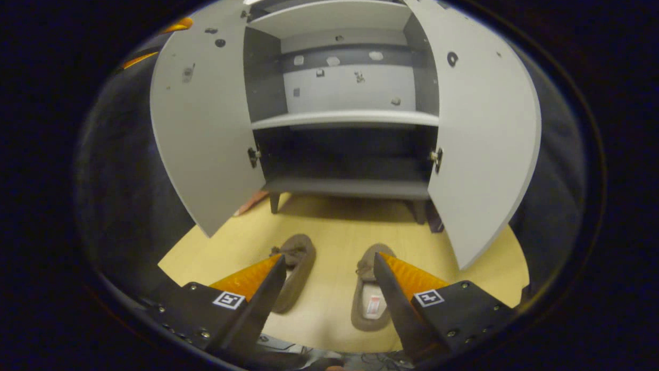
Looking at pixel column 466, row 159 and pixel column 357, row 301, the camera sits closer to pixel column 466, row 159.
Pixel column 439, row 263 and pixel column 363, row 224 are nine inches apart.
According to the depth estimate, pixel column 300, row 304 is ten inches from the camera.
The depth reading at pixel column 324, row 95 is twenty-one inches.
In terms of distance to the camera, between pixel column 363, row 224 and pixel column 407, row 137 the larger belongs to pixel column 407, row 137.
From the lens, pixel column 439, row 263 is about twelve inches away.
